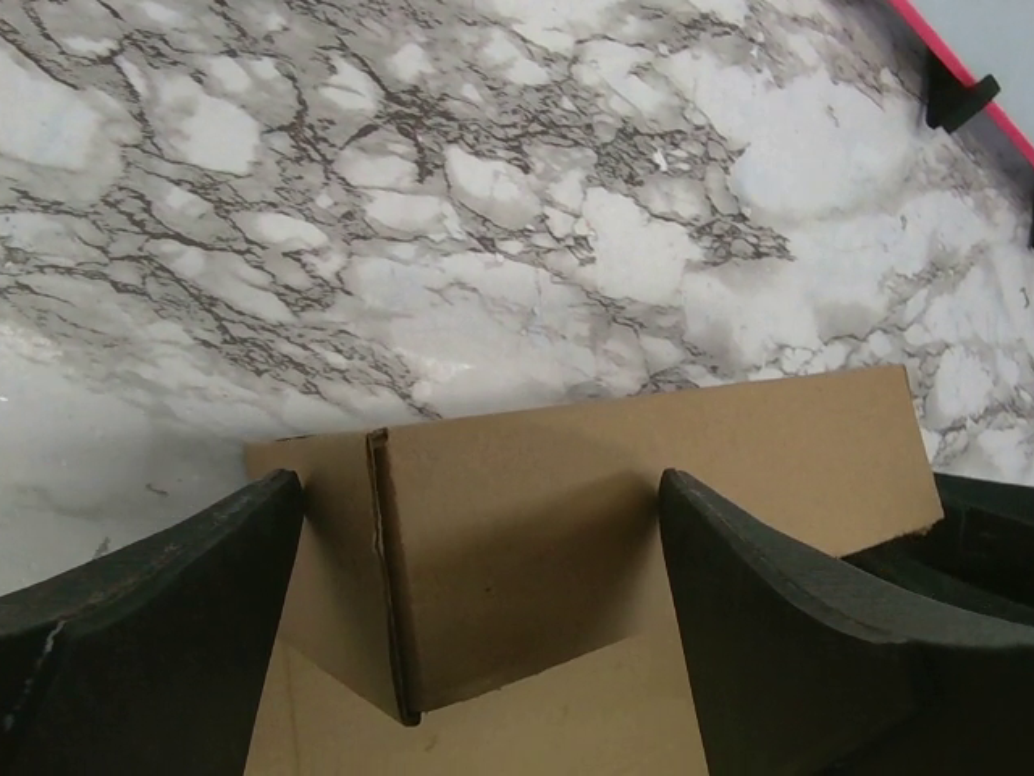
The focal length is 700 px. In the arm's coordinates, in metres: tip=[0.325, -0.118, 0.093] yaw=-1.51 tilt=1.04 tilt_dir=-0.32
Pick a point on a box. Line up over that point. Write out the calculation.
Box: at (479, 574)
Going straight down, the gripper lands at: (478, 484)
Error right in the picture ≈ -0.010 m
Error up in the picture ≈ -0.015 m
Picture right, in the arm's axes = (cos(yaw), sin(yaw)) = (cos(-1.51), sin(-1.51)) = (0.061, -0.998)
Picture up, in the arm's axes = (-sin(yaw), cos(yaw)) = (0.998, 0.061)
Move = error right × picture right + error up × picture up = -0.010 × (0.061, -0.998) + (-0.015) × (0.998, 0.061) = (-0.016, 0.009) m
Goal = tip + move = (0.325, -0.118) + (-0.016, 0.009) = (0.309, -0.109) m
Distance to move = √((-0.016)² + 0.009²) = 0.018 m
Lined up to begin with (within 0.02 m)? 0.018 < 0.02, so yes
